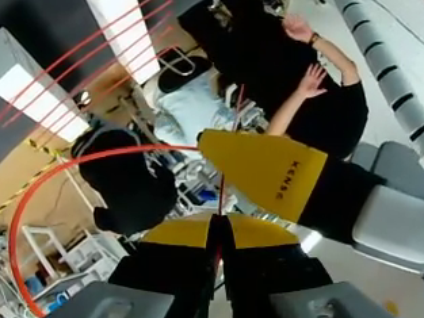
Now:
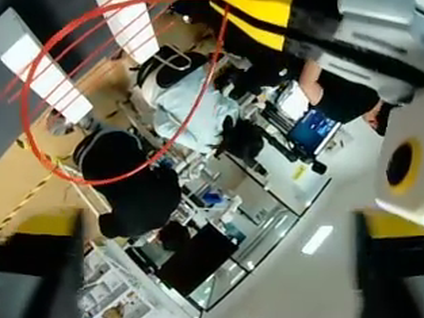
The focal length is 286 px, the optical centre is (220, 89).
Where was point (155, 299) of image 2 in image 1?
hidden
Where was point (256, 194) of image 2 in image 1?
hidden
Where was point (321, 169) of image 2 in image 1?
hidden
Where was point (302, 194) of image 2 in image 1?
hidden
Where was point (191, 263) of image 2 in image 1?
hidden
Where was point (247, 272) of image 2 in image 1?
hidden
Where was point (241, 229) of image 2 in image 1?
hidden
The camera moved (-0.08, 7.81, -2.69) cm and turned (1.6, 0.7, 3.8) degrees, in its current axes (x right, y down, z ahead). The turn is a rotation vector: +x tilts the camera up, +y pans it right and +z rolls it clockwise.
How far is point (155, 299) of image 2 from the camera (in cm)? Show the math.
Same point in image 1: hidden, so can't triangulate
Depth by eye: about 358.5 cm
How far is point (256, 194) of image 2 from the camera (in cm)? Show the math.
Same point in image 1: hidden, so can't triangulate
Depth by eye: about 570.2 cm
